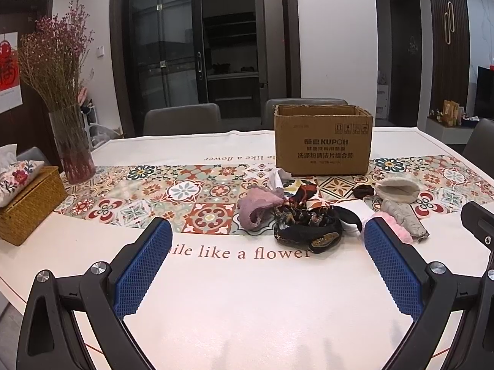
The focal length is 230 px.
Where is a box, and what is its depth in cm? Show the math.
Location: (318, 140)
Endpoints: (275, 140), (371, 140)
Size in the image = 371 - 275 = 96 px
True size ~ 23.1 cm
Distance = focal length * true size / size in the image = 230 * 23.1 / 96 = 55.3 cm
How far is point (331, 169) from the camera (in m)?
0.561
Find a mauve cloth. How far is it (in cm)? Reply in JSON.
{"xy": [267, 196], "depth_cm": 45.5}
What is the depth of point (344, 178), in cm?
55.5
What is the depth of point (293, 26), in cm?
147.7
